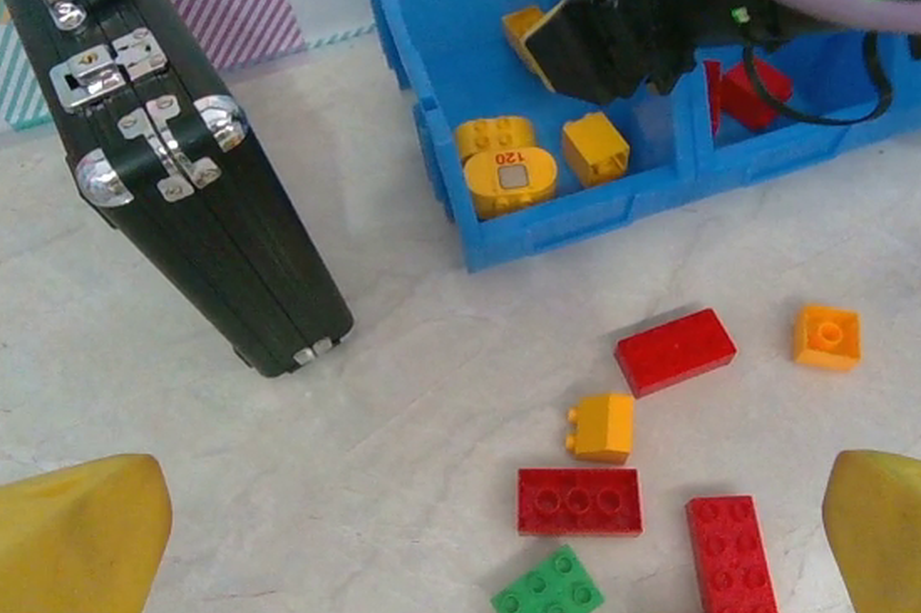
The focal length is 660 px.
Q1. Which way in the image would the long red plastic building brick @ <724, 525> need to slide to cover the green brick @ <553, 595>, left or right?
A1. Left

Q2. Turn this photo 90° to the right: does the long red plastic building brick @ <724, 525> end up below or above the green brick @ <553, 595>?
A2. Below

